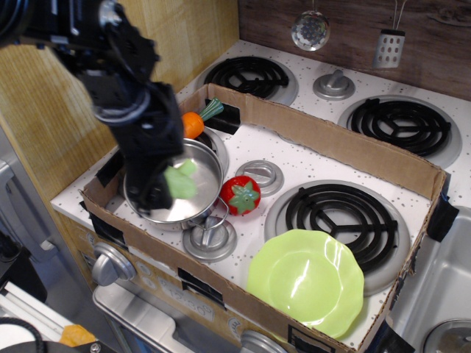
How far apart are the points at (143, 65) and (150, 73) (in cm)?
1.2
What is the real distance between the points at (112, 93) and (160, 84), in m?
0.038
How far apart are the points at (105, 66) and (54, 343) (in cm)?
17.2
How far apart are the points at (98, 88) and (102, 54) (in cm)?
2.2
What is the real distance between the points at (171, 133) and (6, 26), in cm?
14.6
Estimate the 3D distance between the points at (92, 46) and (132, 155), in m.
0.114
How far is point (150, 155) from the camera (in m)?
0.333
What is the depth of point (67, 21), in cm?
21.8
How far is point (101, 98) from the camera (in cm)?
29.2
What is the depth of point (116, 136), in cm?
31.8
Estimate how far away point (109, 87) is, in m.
0.282
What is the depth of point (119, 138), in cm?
32.0
